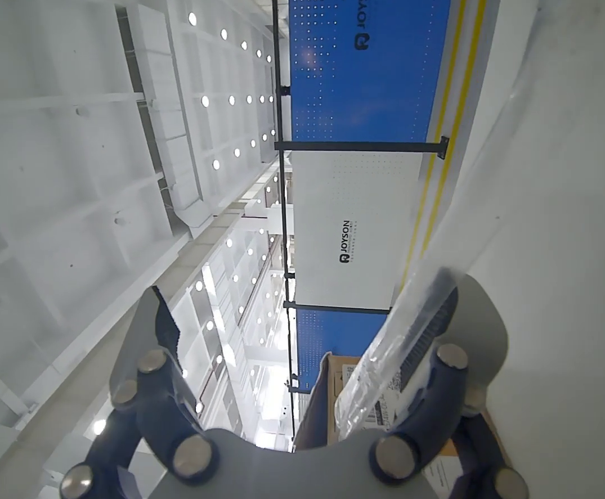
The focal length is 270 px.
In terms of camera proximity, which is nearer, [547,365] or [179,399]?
[179,399]

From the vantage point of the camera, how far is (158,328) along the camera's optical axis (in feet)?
0.301

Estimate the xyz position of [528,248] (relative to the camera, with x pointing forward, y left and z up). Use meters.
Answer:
(0.219, -0.187, -0.001)

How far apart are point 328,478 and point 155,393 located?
4.8 centimetres

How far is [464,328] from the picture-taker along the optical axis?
7.6 centimetres

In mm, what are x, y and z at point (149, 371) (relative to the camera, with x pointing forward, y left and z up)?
(74, 44, -35)

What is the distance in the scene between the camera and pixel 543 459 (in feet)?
0.592

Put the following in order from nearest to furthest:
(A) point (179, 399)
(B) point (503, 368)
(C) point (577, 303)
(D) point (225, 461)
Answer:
(D) point (225, 461) → (A) point (179, 399) → (C) point (577, 303) → (B) point (503, 368)

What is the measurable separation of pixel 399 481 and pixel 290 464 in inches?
0.85

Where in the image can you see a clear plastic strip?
[405,344]

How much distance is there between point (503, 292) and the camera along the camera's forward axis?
9.79 inches

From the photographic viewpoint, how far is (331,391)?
0.830ft

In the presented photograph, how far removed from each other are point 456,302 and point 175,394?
86 mm

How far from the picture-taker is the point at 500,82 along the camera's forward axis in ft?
0.844

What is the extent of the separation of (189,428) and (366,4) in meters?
1.961

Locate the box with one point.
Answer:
(336, 391)

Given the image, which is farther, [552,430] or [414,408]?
[552,430]

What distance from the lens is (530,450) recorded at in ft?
0.637

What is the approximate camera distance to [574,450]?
6.13 inches
